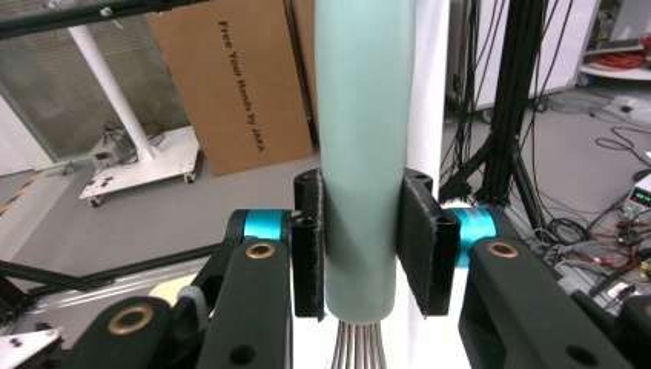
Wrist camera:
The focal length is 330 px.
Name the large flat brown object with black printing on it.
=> A cardboard box
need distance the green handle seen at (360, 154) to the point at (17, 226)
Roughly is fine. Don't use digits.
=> two hundred sixty-five centimetres
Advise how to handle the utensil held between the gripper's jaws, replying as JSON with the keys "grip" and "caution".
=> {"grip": "Hold the smooth handle firmly between both jaws", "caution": "Avoid pressing the thin metal wires against hard surfaces, as they could bend"}
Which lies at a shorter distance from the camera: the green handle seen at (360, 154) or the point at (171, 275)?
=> the green handle seen at (360, 154)
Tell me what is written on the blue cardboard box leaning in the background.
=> The cardboard box is brown, not blue, and it reads "Free Your Hands by JAKA".
